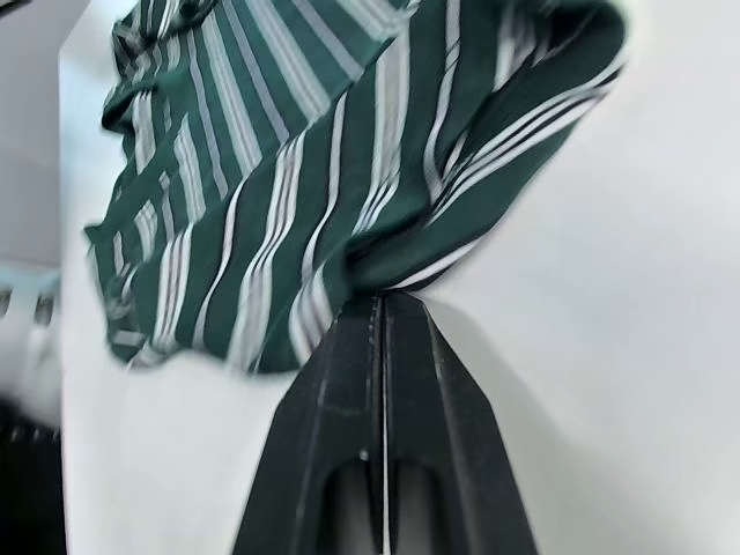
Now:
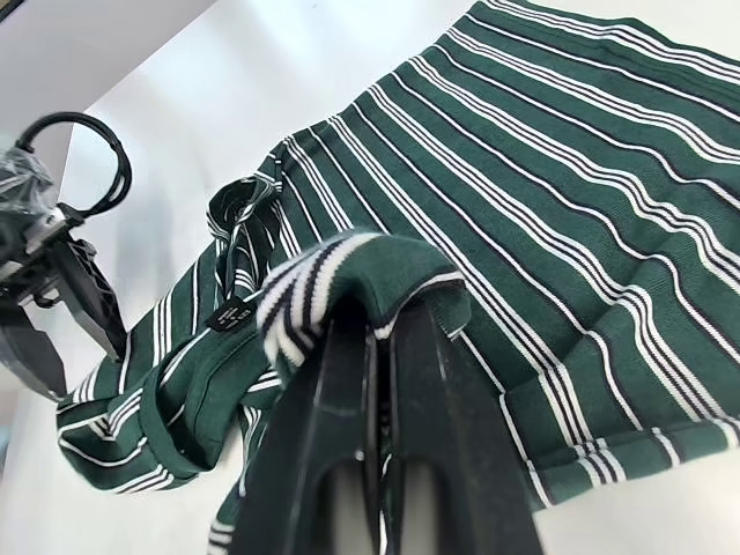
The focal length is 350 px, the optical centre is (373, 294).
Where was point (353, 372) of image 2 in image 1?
on the gripper
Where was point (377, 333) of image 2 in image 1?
moved
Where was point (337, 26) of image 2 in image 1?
out of view
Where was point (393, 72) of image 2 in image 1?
out of view
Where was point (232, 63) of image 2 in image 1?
out of view
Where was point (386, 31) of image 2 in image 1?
out of view
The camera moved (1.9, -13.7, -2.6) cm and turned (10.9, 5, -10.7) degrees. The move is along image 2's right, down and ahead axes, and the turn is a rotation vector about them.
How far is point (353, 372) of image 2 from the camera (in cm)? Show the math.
Same point in image 1: it moves with the camera, so can't triangulate
Estimated depth ≈ 6.3 cm
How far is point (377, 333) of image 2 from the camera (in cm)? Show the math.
Same point in image 1: it moved, so can't triangulate
Estimated depth ≈ 7.1 cm
